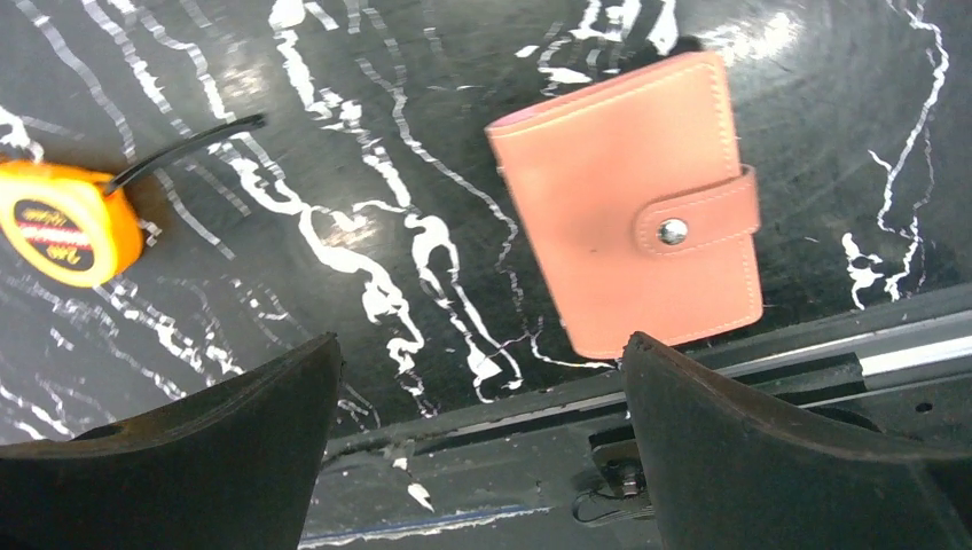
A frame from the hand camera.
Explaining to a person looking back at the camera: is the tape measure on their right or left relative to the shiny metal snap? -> right
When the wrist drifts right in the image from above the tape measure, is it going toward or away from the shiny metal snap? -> toward
